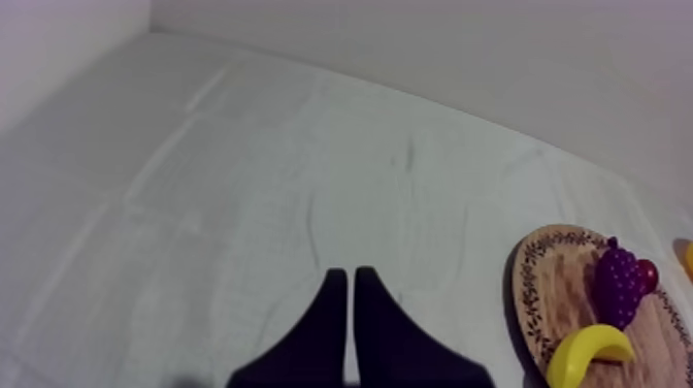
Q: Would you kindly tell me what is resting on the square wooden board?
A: The wooden board is actually round rather than square, and it holds what look like toy fruits, including a yellow banana and a bunch of purple grapes.
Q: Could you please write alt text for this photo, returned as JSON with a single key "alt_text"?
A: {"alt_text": "A dark two-fingered gripper above a pale, creased surface, with a patterned wooden board holding a banana and purple grapes at the lower right."}
Q: Please compare the surface at <349, 160> and the surface at <200, 265> and say which is nearer to the camera.
A: surface at <200, 265>
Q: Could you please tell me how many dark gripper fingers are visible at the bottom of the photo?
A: There are two dark gripper fingers visible.
Q: Is the gap between the camera and the board at <535, 299> smaller than 600 mm? Answer yes or no.
A: Yes
Q: Using depth, how far is the surface at <645, 142> from the surface at <463, 250> (mm)? Number only.
A: 567
Q: How far from the surface at <349, 160> is the board at <535, 299> (mm)? Number only.
A: 265
